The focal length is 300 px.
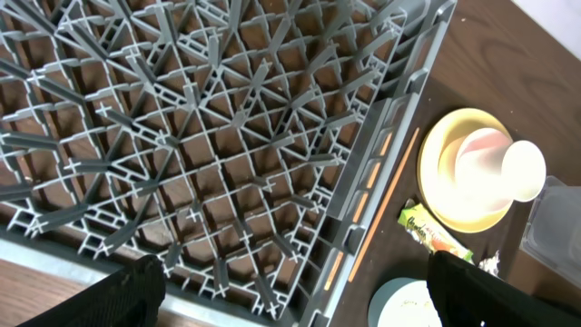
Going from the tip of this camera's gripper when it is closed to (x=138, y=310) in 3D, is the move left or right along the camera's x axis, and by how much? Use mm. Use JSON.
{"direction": "left", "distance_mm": 42}

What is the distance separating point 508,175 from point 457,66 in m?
0.193

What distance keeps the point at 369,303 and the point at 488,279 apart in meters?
0.381

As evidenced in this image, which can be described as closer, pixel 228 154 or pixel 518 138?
pixel 228 154

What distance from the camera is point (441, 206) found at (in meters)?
0.431

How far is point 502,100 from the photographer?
0.486 metres

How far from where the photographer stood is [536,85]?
509mm

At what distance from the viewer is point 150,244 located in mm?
333

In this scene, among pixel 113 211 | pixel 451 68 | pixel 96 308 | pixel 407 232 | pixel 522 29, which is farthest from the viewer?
pixel 522 29

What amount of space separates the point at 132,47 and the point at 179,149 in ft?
0.409

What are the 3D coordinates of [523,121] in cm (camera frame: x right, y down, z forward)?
(39.3, -7.3, 49.7)

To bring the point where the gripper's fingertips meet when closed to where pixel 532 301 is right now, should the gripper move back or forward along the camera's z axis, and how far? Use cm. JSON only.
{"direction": "back", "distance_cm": 3.4}

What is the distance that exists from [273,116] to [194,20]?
0.150 meters

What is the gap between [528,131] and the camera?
500 mm

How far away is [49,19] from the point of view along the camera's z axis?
0.312 meters

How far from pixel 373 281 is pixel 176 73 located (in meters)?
0.372

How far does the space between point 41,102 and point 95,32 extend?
0.096 metres

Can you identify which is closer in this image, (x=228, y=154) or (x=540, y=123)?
(x=228, y=154)

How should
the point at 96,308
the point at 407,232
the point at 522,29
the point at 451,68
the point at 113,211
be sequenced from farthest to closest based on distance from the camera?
the point at 522,29
the point at 451,68
the point at 407,232
the point at 113,211
the point at 96,308

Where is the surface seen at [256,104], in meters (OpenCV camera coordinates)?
(-0.045, -0.075, 0.370)

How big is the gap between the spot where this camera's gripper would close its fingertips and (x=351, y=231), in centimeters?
23.2

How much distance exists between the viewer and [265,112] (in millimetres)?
366

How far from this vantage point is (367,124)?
390mm

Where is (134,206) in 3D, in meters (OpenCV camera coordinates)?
(-0.178, 0.048, 0.330)

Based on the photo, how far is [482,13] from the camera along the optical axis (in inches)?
18.89

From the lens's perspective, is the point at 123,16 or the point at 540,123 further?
the point at 540,123

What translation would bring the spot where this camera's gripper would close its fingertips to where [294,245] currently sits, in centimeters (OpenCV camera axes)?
(0.4, 7.0, 28.0)
